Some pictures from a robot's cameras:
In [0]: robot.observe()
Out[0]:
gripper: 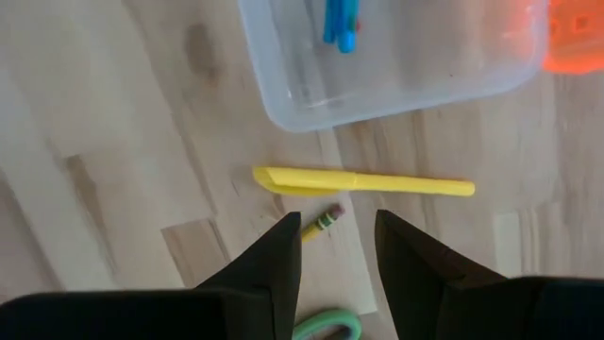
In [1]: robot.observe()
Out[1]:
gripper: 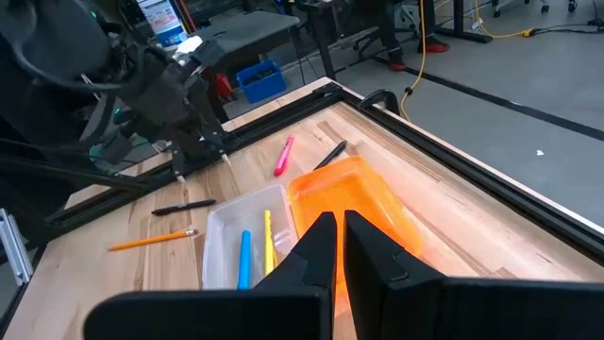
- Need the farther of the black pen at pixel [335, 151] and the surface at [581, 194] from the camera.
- the surface at [581, 194]
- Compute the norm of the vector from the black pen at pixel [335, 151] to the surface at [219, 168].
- 10.3in
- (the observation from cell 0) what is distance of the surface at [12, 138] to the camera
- 7.7in
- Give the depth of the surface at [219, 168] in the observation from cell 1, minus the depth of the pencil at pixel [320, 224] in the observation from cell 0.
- 18.5in
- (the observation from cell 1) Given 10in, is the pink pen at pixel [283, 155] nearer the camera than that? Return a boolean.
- false
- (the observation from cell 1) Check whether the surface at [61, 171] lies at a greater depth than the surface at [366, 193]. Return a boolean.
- true
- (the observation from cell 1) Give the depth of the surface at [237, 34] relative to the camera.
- 42.1in
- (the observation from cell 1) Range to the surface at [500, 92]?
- 82.9in
